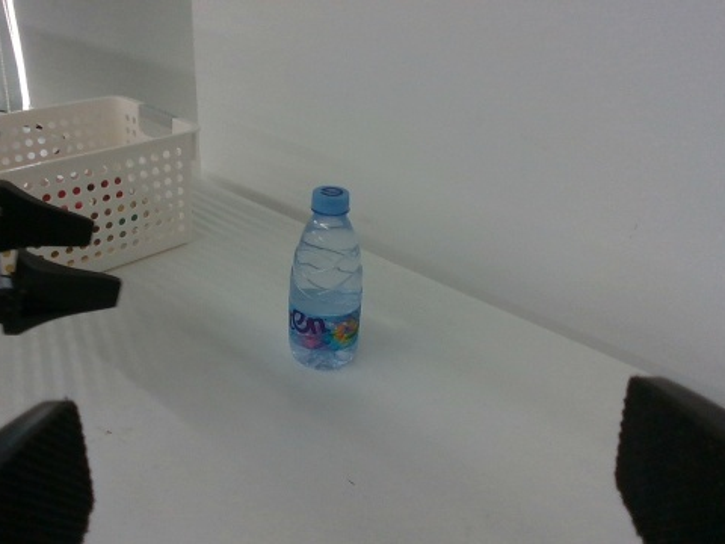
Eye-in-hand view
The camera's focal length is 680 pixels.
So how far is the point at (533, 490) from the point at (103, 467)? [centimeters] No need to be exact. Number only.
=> 32
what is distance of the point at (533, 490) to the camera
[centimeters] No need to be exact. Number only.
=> 52
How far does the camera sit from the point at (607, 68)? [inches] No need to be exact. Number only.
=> 25
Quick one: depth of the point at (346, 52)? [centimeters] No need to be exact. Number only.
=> 81
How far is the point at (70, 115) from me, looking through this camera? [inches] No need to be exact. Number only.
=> 33
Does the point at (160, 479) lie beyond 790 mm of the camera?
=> no
